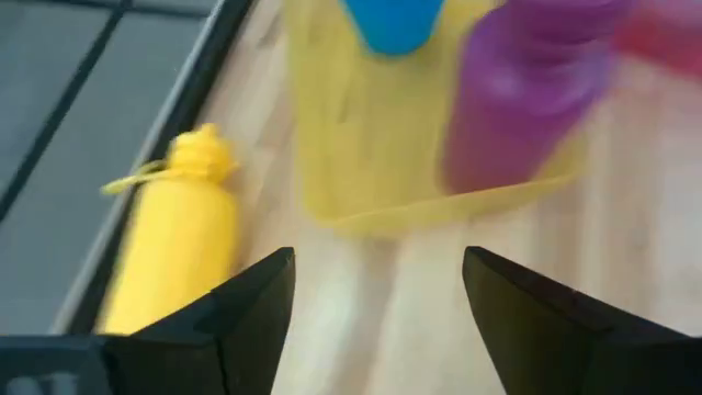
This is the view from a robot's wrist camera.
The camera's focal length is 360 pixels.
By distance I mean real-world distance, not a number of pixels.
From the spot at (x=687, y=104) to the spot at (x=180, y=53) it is 179.8 centimeters.
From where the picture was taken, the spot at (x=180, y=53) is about 161.0 centimeters away.
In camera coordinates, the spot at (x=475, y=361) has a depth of 24.6 centimeters.
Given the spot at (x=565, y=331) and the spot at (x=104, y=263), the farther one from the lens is the spot at (x=104, y=263).
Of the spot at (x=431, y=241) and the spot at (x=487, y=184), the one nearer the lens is the spot at (x=487, y=184).
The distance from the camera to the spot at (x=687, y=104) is 28.8 centimeters.
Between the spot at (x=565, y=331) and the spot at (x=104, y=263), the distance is 34.2 centimeters.
